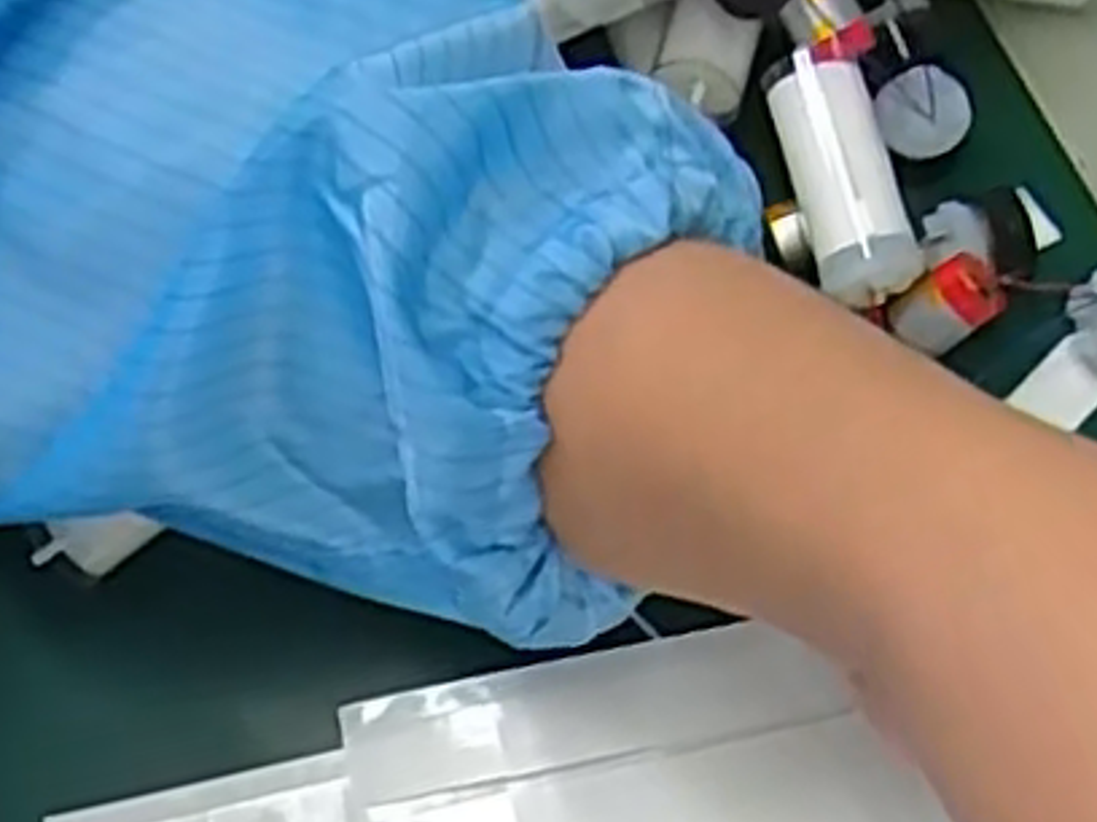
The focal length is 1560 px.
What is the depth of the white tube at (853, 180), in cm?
32.3
